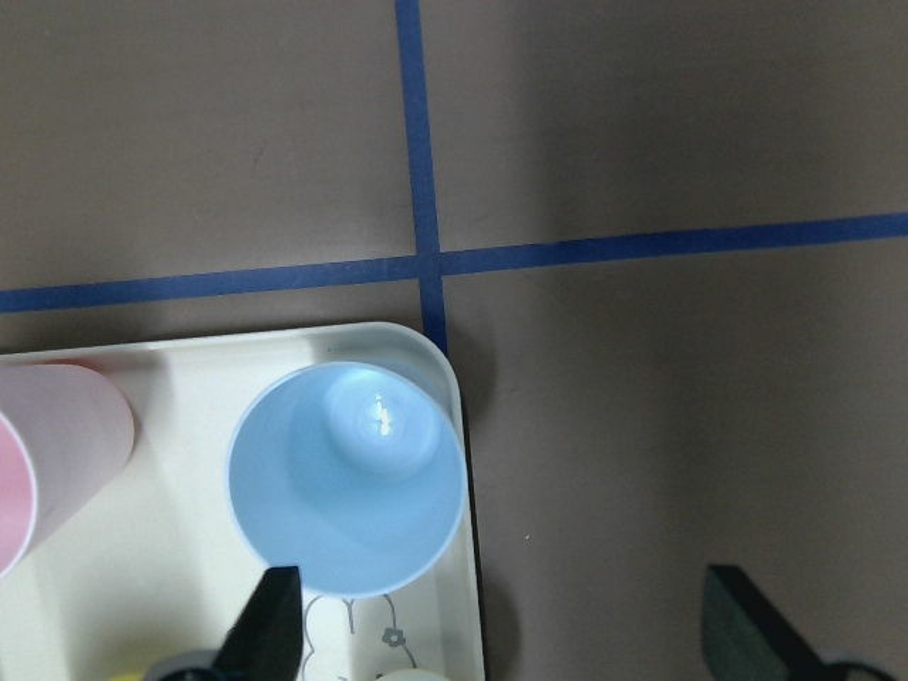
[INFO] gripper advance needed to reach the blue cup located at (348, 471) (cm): 12
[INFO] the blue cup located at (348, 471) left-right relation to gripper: left
